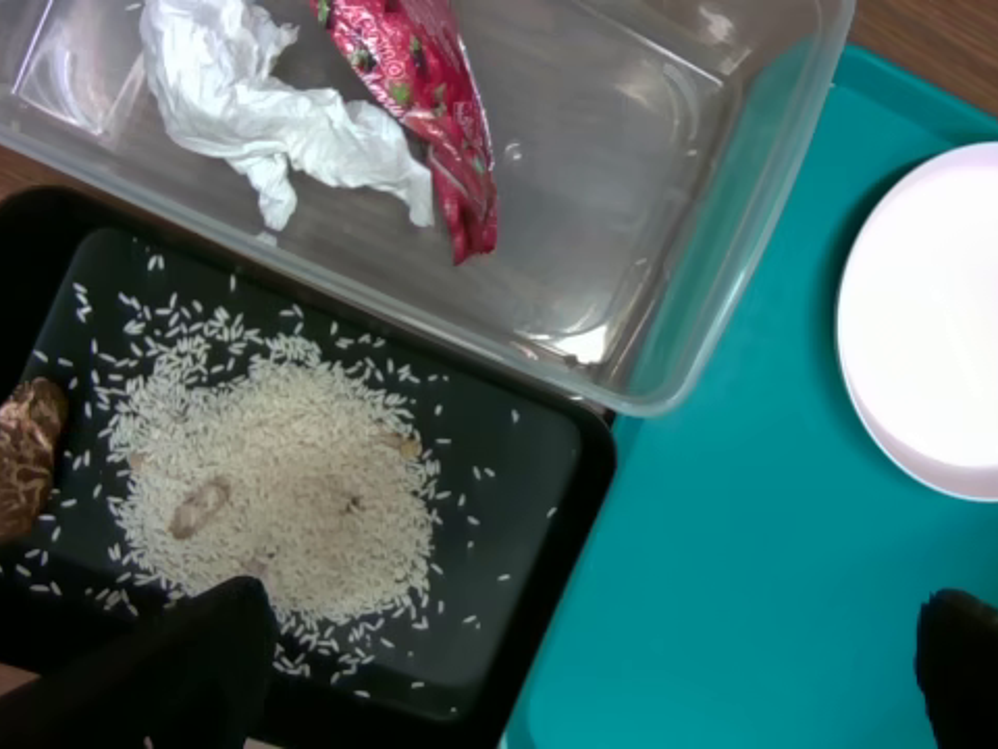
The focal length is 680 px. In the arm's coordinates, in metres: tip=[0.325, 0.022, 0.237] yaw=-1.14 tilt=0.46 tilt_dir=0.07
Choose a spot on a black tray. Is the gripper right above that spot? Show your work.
Black tray: pixel (59, 240)
Where the gripper would land: (514, 429)
Offset right in the picture ≈ -0.199 m
Offset up in the picture ≈ 0.085 m
Picture right, in the arm's axes = (cos(yaw), sin(yaw)) = (cos(-1.14), sin(-1.14)) = (0.418, -0.909)
Picture up, in the arm's axes = (-sin(yaw), cos(yaw)) = (0.909, 0.418)
Move = offset right × picture right + offset up × picture up = -0.199 × (0.418, -0.909) + 0.085 × (0.909, 0.418) = (-0.006, 0.216) m
Goal = tip + move = (0.325, 0.022) + (-0.006, 0.216) = (0.319, 0.238) m
Distance to move = √((-0.006)² + 0.216²) = 0.216 m
Lined up (within 0.02 m)? 0.216 ≥ 0.02, so no
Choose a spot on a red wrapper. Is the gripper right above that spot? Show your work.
Red wrapper: pixel (396, 34)
Where the gripper would land: (514, 429)
Offset right in the picture ≈ -0.053 m
Offset up in the picture ≈ 0.171 m
Picture right, in the arm's axes = (cos(yaw), sin(yaw)) = (cos(-1.14), sin(-1.14)) = (0.418, -0.909)
Picture up, in the arm's axes = (-sin(yaw), cos(yaw)) = (0.909, 0.418)
Move = offset right × picture right + offset up × picture up = -0.053 × (0.418, -0.909) + 0.171 × (0.909, 0.418) = (0.133, 0.120) m
Goal = tip + move = (0.325, 0.022) + (0.133, 0.120) = (0.458, 0.142) m
Distance to move = √(0.133² + 0.120²) = 0.179 m
Lined up (within 0.02 m)? 0.179 ≥ 0.02, so no
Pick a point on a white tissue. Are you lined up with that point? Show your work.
White tissue: pixel (256, 123)
Where the gripper would land: (514, 429)
Offset right in the picture ≈ -0.107 m
Offset up in the picture ≈ 0.128 m
Picture right, in the arm's axes = (cos(yaw), sin(yaw)) = (cos(-1.14), sin(-1.14)) = (0.418, -0.909)
Picture up, in the arm's axes = (-sin(yaw), cos(yaw)) = (0.909, 0.418)
Move = offset right × picture right + offset up × picture up = -0.107 × (0.418, -0.909) + 0.128 × (0.909, 0.418) = (0.072, 0.151) m
Goal = tip + move = (0.325, 0.022) + (0.072, 0.151) = (0.397, 0.173) m
Distance to move = √(0.072² + 0.151²) = 0.167 m
Lined up (within 0.02 m)? 0.167 ≥ 0.02, so no
